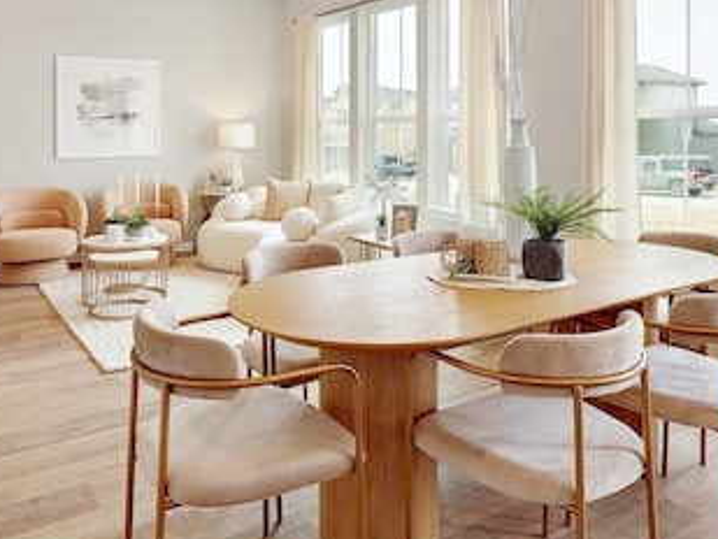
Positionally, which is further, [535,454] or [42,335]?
[42,335]

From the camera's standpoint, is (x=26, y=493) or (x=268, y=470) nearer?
(x=268, y=470)

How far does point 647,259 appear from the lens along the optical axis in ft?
8.55

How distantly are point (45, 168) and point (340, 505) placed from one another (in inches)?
215

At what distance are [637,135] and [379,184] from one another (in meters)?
2.80

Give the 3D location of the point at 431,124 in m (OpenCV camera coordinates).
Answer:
(0.58, -1.19, 5.50)

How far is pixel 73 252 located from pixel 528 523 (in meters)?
4.65

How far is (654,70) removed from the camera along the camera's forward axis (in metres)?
3.82

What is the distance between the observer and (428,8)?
5341mm

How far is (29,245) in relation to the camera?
5548mm

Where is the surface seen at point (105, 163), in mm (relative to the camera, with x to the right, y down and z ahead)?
(-2444, -1046, 6687)

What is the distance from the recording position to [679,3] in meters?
3.68

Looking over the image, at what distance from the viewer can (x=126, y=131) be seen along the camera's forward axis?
671cm

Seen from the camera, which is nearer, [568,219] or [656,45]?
[568,219]

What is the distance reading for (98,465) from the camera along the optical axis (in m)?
2.72

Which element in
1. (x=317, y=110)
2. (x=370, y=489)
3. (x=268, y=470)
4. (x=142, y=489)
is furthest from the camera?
(x=317, y=110)

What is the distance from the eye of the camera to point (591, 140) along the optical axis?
13.1ft

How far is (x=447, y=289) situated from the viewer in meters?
2.16

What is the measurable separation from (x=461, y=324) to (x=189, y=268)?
4.96 meters

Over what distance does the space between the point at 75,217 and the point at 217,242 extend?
124 cm

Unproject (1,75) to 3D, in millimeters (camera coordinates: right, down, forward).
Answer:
(-3184, -1744, 6077)

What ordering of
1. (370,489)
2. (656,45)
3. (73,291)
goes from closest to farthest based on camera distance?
1. (370,489)
2. (656,45)
3. (73,291)

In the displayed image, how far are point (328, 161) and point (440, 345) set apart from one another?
561 centimetres
